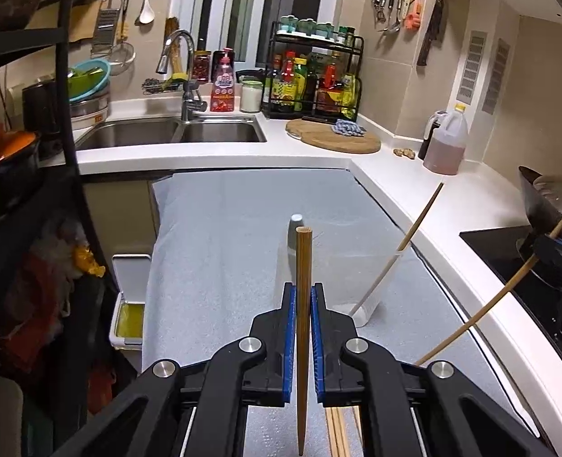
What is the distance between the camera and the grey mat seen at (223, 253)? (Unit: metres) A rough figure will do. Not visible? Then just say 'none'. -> 0.48
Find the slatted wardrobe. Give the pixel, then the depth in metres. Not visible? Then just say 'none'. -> none
